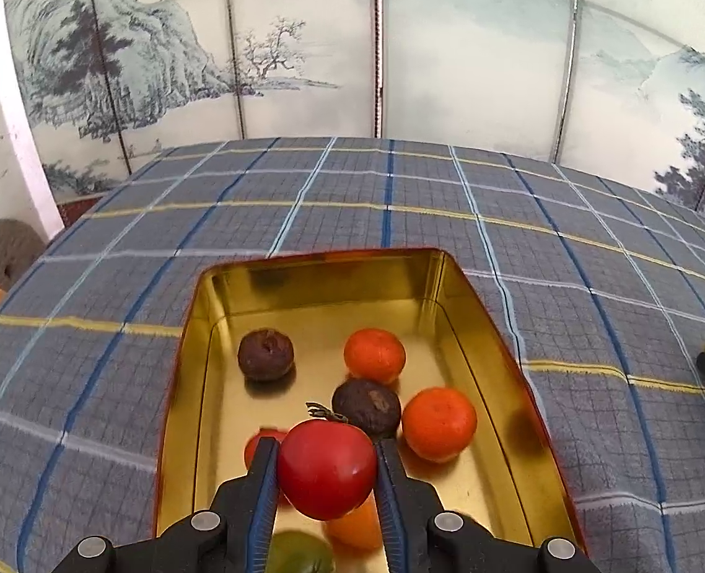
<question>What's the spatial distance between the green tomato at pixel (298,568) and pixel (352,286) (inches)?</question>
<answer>Approx. 7.7 in.</answer>
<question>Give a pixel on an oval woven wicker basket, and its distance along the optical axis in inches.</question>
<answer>No oval woven wicker basket in view, so I can't say.</answer>
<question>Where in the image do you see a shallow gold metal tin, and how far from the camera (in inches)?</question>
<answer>(478,327), 8.8 in</answer>
